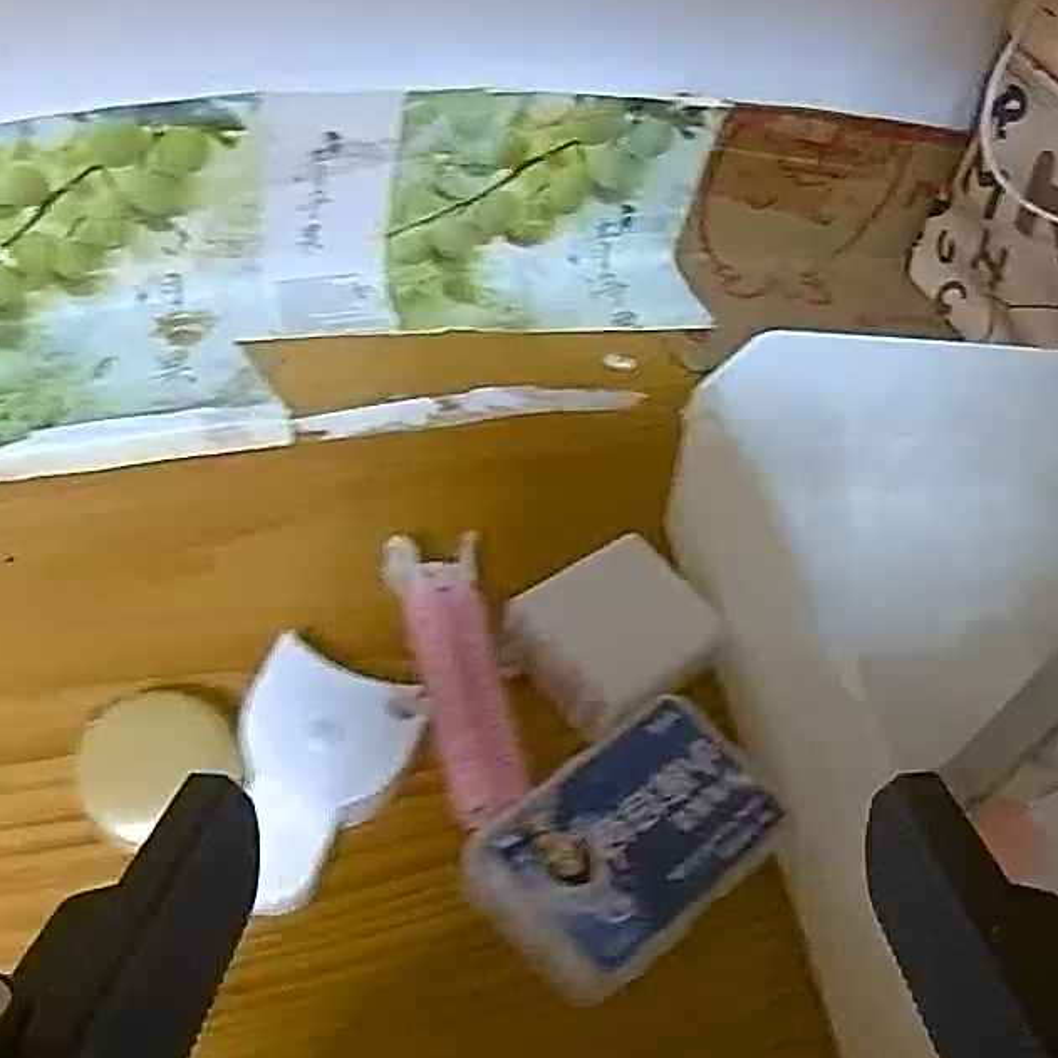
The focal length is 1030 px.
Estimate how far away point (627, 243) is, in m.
0.515
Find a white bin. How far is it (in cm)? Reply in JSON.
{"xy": [899, 523], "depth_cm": 43.8}
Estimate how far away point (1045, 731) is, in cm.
30.1
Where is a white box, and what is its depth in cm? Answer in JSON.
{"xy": [611, 637], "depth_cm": 33.5}
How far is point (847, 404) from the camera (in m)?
0.399
